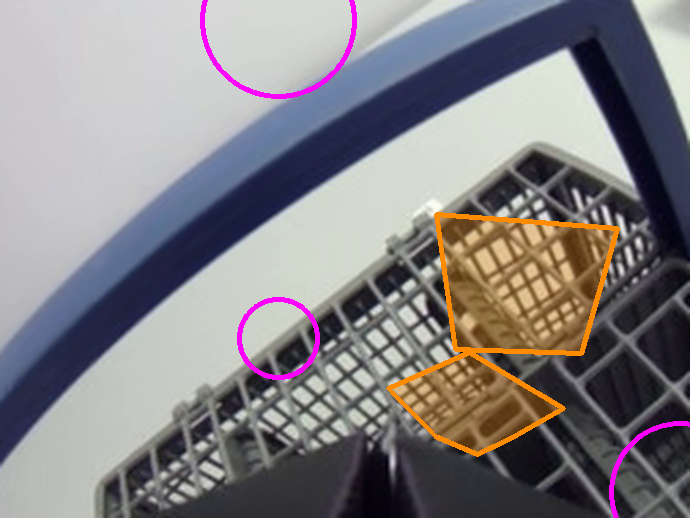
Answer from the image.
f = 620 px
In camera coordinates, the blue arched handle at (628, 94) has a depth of 11.1 cm.
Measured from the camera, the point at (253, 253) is 48.1 cm away.
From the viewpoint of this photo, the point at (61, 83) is 52.3 cm away.
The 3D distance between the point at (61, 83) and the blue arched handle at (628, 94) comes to 53.9 cm.
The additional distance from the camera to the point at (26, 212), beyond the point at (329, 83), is 46.3 cm.
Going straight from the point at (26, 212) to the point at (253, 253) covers 26.7 cm.
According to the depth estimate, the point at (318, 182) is 9.8 cm from the camera.
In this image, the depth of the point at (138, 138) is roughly 58.1 cm.
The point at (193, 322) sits 46.7 cm from the camera.
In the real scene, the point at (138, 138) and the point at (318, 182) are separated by 53.3 cm, point to point.
